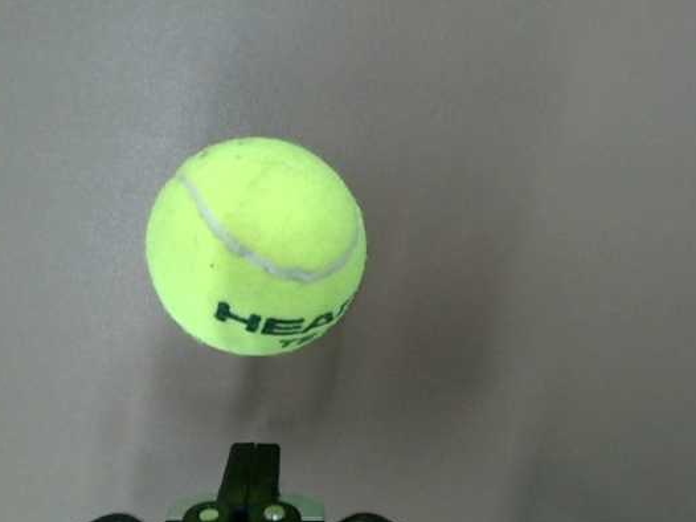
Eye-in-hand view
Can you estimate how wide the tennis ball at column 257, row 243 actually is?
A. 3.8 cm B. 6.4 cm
B
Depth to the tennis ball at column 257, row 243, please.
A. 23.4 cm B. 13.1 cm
B
